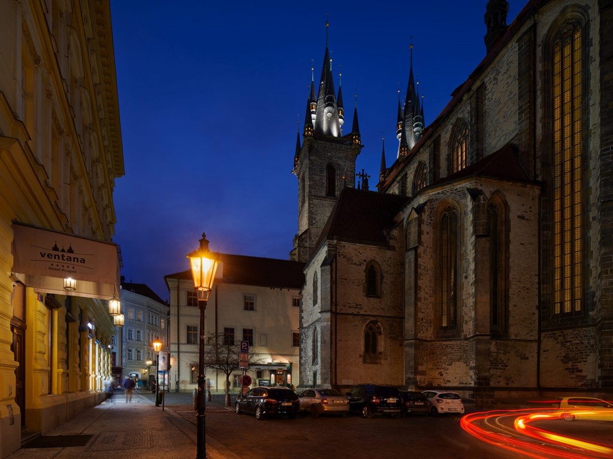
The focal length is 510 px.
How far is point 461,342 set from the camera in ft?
90.7

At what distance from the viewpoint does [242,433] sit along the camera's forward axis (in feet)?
49.5

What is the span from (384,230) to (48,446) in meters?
27.1

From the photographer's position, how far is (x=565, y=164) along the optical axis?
26663mm

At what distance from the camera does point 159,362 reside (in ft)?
87.3

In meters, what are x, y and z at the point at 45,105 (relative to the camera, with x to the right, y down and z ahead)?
(-6.58, -3.13, 12.87)

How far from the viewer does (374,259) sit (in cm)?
3444

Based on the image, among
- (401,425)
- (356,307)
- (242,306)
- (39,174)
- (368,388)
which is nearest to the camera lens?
(39,174)

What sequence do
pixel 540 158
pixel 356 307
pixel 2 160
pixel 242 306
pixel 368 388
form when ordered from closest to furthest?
pixel 2 160 → pixel 368 388 → pixel 540 158 → pixel 356 307 → pixel 242 306

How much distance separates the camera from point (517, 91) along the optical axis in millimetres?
29600

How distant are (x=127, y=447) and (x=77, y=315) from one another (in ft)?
27.7

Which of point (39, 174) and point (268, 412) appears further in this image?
point (268, 412)

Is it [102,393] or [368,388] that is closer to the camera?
[368,388]

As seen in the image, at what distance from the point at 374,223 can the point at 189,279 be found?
64.2ft

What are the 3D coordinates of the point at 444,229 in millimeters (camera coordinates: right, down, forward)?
(8210, 1, 30254)

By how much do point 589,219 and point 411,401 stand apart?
12430mm

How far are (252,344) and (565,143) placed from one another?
32.2 metres

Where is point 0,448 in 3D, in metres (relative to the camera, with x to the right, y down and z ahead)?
(-5.19, 3.73, 8.67)

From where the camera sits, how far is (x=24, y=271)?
973 centimetres

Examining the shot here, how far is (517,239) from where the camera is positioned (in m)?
27.7

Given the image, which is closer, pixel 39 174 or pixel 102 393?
pixel 39 174

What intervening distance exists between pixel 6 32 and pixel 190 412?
18.0 metres

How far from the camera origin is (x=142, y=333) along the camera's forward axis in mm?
67301
